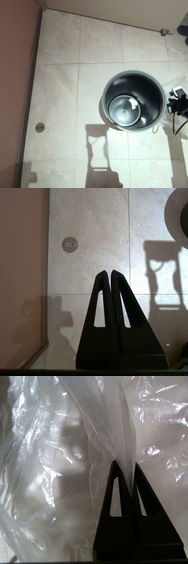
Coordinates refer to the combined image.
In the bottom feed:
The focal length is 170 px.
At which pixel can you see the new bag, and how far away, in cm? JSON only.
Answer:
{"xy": [167, 454], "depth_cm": 20.0}

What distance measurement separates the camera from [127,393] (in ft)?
0.612

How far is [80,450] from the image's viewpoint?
18.9 cm

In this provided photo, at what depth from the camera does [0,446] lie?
0.622ft

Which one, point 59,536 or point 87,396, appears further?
point 59,536

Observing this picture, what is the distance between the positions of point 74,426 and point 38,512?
0.341 feet

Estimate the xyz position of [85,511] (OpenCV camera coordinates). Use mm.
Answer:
(-9, 48, 197)

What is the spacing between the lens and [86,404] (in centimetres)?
17.3

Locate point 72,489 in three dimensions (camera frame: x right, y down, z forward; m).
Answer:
(-0.024, 0.022, 0.196)

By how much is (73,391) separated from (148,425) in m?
0.092

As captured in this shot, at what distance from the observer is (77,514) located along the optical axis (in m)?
0.199

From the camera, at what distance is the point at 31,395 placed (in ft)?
0.587

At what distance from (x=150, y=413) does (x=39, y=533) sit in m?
0.191

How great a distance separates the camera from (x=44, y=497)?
7.74 inches

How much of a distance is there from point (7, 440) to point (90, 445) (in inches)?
3.45

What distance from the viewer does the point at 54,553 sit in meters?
0.201
